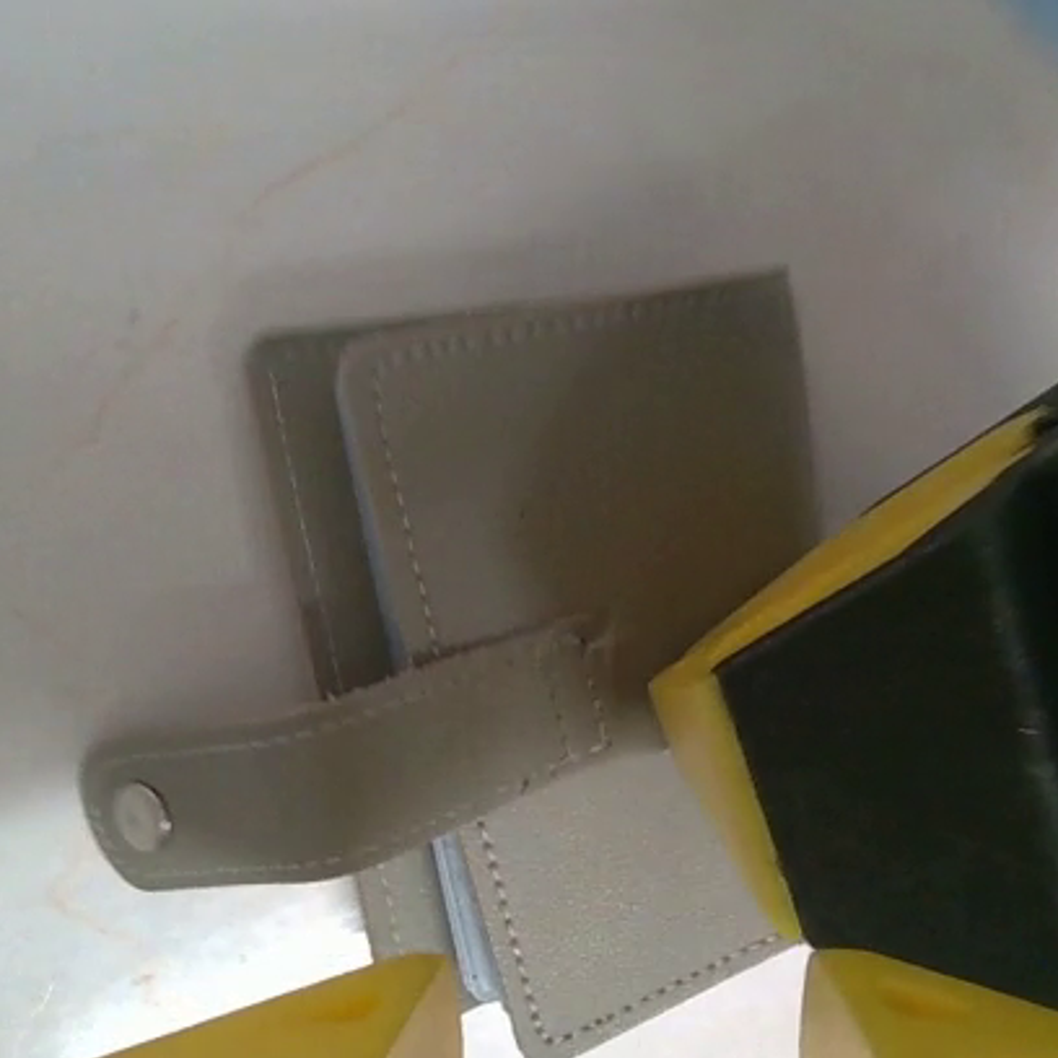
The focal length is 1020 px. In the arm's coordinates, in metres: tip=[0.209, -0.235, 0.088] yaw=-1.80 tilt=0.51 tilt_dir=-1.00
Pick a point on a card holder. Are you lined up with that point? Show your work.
Card holder: at (564, 496)
Going straight down, the gripper lands at: (485, 834)
Gap right in the image ≈ 0.013 m
Gap up in the image ≈ 0.047 m
Image right, in the arm's axes = (cos(yaw), sin(yaw)) = (cos(-1.80), sin(-1.80)) = (-0.227, -0.974)
Image up, in the arm's axes = (-sin(yaw), cos(yaw)) = (0.974, -0.227)
Move = gap right * image right + gap up * image up = 0.013 * (-0.227, -0.974) + 0.047 * (0.974, -0.227) = (0.043, -0.023) m
New position = tip + move = (0.209, -0.235) + (0.043, -0.023) = (0.252, -0.258) m
Distance to move = sqrt(0.043^2 + (-0.023)^2) = 0.049 m
Lined up (within 0.02 m)? 0.049 >= 0.02, so no
